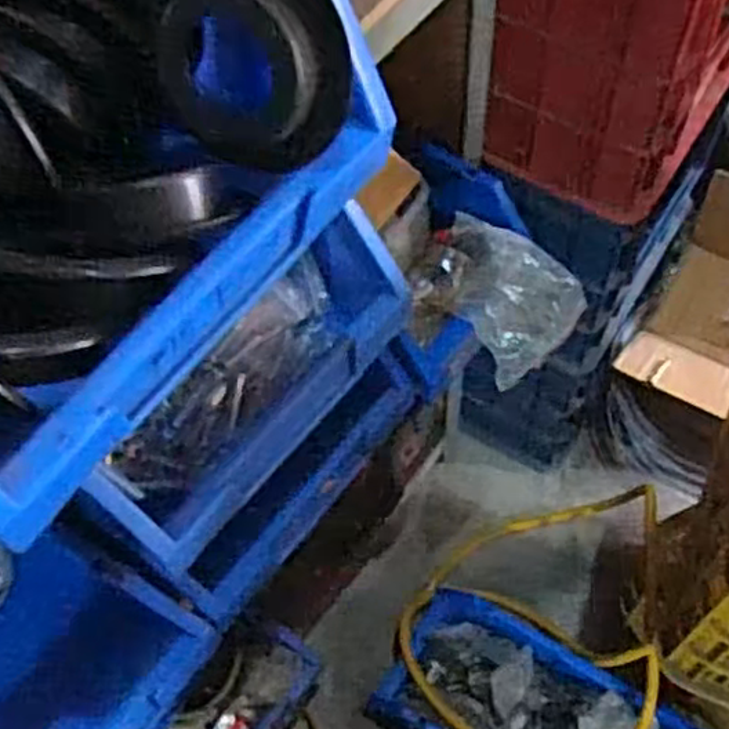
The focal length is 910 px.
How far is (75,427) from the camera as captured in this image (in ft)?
1.375

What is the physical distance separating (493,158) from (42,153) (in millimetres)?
632

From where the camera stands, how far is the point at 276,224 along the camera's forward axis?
478 mm

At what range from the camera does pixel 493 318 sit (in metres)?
0.911

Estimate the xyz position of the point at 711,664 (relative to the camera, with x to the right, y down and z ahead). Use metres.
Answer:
(0.393, 0.340, 0.981)

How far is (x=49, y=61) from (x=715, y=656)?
876 mm

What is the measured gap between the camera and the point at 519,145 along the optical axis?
974 millimetres

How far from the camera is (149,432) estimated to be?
753 mm

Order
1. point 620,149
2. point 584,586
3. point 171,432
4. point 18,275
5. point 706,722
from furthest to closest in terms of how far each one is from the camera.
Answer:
point 584,586 → point 706,722 → point 620,149 → point 171,432 → point 18,275

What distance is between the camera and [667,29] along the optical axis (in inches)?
30.93

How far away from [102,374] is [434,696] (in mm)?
961

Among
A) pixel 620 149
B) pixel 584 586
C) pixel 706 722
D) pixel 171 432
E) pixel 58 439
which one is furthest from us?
pixel 584 586

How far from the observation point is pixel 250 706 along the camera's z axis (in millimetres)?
1182

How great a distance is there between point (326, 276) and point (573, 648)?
29.13 inches

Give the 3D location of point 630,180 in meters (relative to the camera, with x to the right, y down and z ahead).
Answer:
(0.276, -0.189, 0.925)

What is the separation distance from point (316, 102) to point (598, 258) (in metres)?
0.657

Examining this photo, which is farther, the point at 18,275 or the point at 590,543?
the point at 590,543

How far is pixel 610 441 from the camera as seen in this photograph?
57.99 inches

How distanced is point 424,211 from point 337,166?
484 millimetres

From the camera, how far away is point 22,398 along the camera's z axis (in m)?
0.433

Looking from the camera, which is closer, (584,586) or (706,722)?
(706,722)

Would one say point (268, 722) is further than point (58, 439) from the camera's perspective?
Yes

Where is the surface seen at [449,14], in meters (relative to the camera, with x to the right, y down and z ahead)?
(0.074, -0.297, 0.784)
